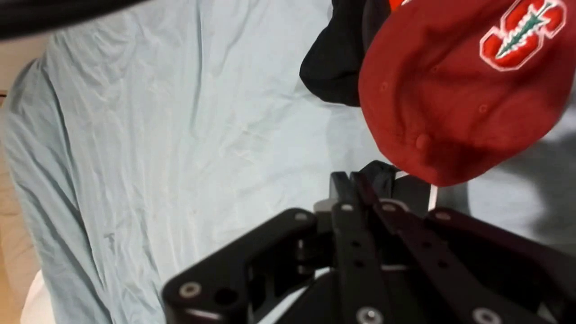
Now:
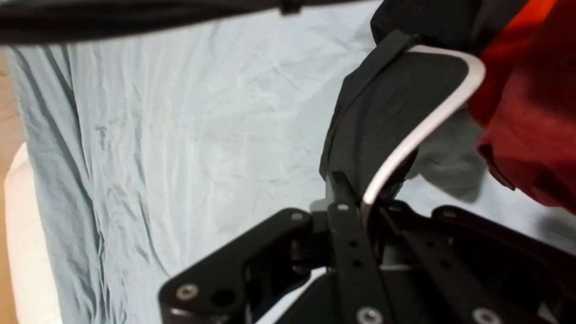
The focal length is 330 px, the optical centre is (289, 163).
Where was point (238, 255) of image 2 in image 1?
on the gripper
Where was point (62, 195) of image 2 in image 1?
[80, 310]
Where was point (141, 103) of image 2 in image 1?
[142, 199]
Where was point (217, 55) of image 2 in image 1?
[198, 137]
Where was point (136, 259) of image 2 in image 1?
out of view
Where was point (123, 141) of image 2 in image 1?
[131, 239]
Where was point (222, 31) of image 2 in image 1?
[198, 118]
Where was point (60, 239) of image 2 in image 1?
out of view
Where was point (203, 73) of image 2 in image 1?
[190, 155]
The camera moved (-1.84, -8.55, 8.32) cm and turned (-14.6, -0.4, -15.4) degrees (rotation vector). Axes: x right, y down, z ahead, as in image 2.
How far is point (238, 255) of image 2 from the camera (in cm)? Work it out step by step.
Same point in image 1: it moves with the camera, so can't triangulate
Estimated depth ≈ 9.9 cm
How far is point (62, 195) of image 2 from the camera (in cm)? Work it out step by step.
Same point in image 1: (80, 310)
Lens distortion: small
With the camera's turn undone = (80, 310) rotated by (14.6, 0.4, 15.4) degrees = (76, 163)
Disparity in y = 163 - 195 = -32 px
Pixels from centre = 163 - 163 = 0 px
Depth = (focal length * move down - pixels from centre * move ahead) / disparity = (330 * (-8.55) - 0 * 8.32) / (-32) = (-2821.5 - 0) / (-32) = -2821.5 / (-32) = 88.2 cm
